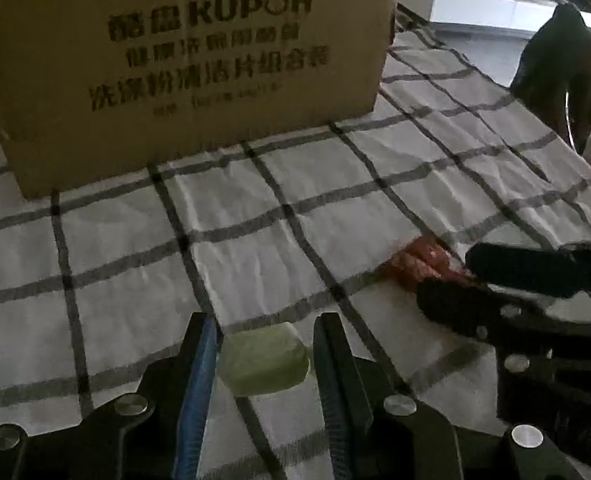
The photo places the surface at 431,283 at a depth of 160 millimeters.
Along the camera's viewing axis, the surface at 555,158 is 265 millimeters out.
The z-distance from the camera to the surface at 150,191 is 219 millimeters.
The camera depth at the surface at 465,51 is 2128 millimeters.
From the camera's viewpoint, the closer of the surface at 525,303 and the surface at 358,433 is the surface at 358,433.
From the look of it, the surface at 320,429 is 145 millimeters from the camera.
